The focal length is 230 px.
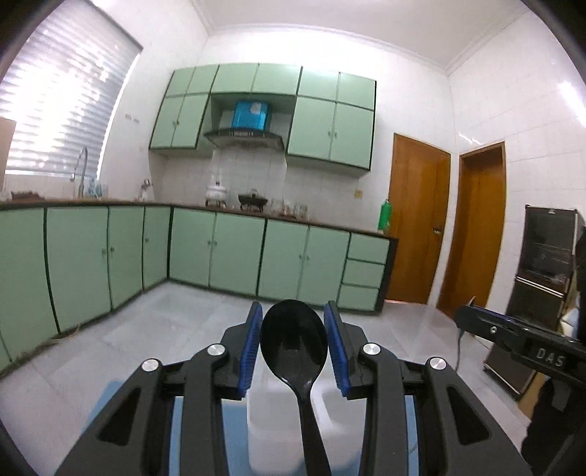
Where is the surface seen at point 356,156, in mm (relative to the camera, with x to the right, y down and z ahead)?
(588, -850, 1895)

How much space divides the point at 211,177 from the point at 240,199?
626 millimetres

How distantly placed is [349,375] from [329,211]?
2432 millimetres

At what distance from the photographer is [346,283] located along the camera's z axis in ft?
6.467

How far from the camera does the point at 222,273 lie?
2.000 metres

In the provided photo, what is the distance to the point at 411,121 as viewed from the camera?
2.213 metres

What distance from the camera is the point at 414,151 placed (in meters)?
2.283

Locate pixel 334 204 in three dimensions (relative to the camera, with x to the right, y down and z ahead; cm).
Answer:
(45.5, -48.9, 241.3)

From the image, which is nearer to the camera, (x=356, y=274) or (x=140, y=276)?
(x=140, y=276)

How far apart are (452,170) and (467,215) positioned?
2.034ft

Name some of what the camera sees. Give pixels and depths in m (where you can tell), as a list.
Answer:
- black spoon (293, 340): 0.106 m
- white tub (270, 432)

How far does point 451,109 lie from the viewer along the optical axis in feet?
7.001

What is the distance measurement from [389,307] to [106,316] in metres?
2.675

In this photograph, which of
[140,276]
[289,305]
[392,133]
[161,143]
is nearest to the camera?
[289,305]

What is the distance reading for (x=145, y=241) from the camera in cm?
156.0

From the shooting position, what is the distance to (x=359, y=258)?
1932 mm

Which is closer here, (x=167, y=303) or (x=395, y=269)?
(x=167, y=303)

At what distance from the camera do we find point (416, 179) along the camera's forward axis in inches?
92.05
